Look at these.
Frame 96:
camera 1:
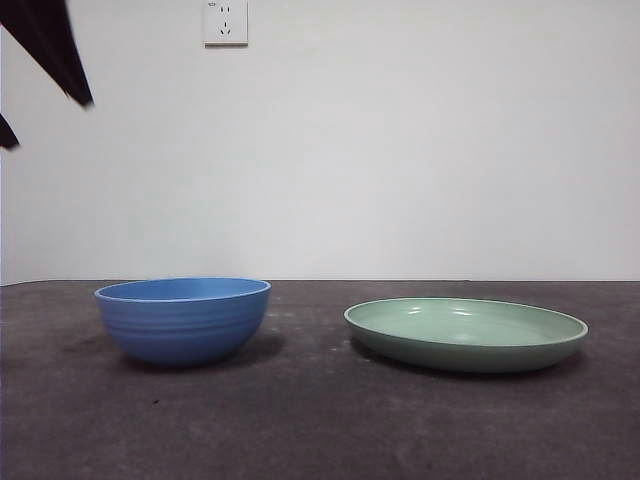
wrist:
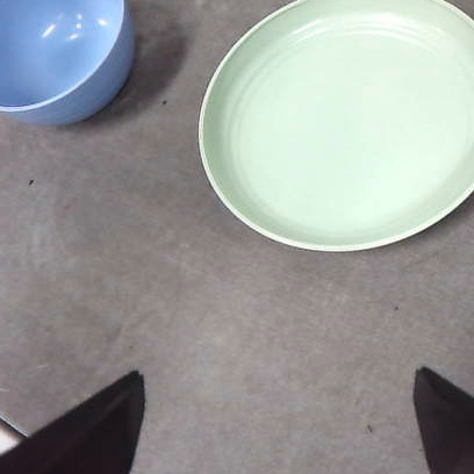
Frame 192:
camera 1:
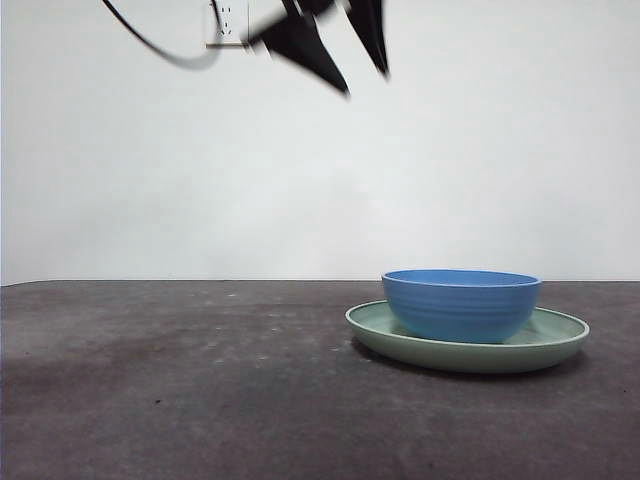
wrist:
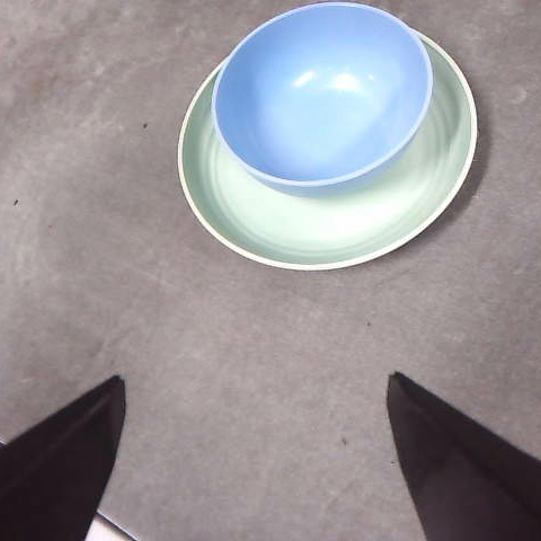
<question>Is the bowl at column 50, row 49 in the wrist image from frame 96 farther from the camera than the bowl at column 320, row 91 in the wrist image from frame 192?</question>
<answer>Yes</answer>
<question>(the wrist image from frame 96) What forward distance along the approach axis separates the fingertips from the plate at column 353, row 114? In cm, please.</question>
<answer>27.3 cm</answer>
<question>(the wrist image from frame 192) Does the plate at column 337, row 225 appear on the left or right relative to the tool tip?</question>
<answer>Right</answer>
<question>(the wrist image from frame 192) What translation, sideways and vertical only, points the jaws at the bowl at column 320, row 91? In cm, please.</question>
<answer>4.9 cm right, then 5.8 cm up</answer>
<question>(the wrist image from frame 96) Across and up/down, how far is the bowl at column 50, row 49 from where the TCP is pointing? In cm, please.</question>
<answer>19.5 cm left, then 7.8 cm up</answer>
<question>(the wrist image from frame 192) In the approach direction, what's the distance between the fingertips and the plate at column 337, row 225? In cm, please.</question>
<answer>22.5 cm</answer>
